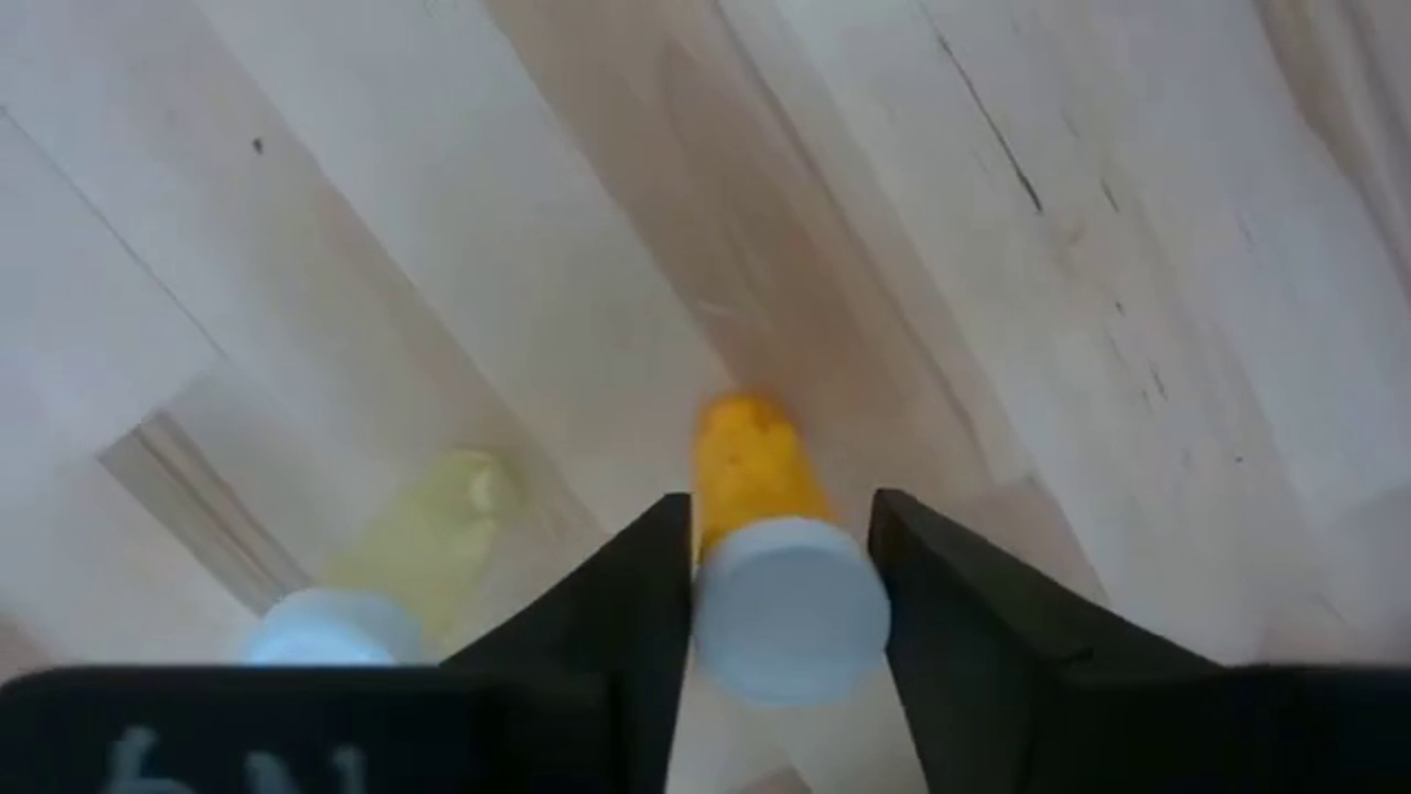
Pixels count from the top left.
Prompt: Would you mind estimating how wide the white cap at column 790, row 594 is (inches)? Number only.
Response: 1.0

